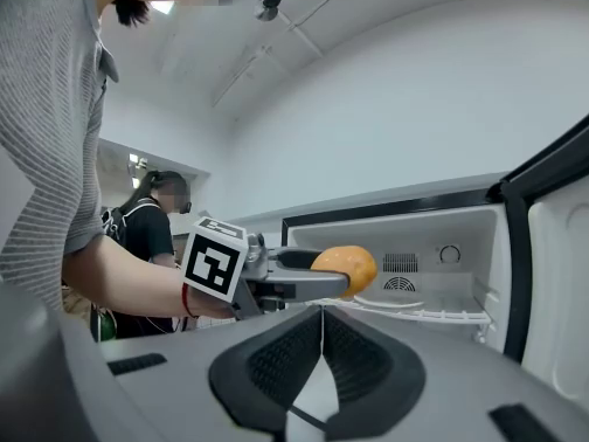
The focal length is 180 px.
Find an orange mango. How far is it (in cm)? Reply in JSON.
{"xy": [345, 267], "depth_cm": 21.3}
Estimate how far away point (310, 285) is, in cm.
18.4
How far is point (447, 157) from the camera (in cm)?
70.1
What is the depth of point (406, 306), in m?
0.267
